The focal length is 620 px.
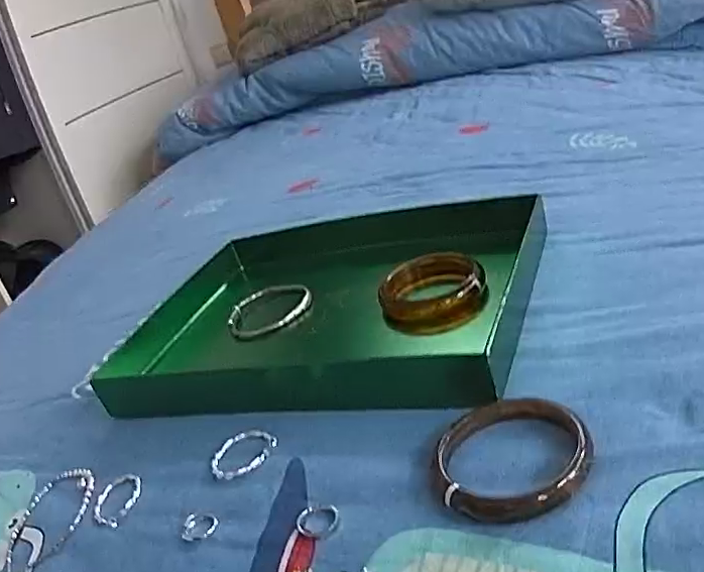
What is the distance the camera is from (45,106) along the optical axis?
157.2cm

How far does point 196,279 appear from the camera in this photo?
552 mm

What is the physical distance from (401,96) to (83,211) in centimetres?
98.0

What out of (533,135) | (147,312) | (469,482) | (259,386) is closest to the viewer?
(469,482)

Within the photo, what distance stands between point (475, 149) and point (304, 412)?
503 mm

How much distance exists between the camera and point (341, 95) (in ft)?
4.852

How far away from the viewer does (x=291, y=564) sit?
264mm

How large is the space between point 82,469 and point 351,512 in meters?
0.235

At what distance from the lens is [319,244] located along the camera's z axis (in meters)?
0.564

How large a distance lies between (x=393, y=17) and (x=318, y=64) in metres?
0.212

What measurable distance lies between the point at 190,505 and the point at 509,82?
1.073 m

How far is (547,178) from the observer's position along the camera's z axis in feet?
1.992

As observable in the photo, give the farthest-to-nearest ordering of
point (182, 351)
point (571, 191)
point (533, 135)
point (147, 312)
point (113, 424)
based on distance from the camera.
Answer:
point (533, 135), point (147, 312), point (571, 191), point (182, 351), point (113, 424)

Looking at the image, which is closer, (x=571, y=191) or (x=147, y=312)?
(x=571, y=191)

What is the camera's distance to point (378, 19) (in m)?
1.466

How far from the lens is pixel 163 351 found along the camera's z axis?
0.501m

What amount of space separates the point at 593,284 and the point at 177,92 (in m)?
2.016

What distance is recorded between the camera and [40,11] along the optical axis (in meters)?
1.551

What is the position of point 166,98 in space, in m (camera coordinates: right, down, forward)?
(-0.649, -0.678, 2.053)

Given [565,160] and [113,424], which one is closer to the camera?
[113,424]

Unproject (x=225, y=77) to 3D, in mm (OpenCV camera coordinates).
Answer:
(-357, -589, 1640)

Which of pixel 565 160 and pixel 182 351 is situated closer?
pixel 182 351

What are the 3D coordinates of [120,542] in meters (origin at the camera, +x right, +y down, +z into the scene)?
(-0.140, 0.139, 0.322)
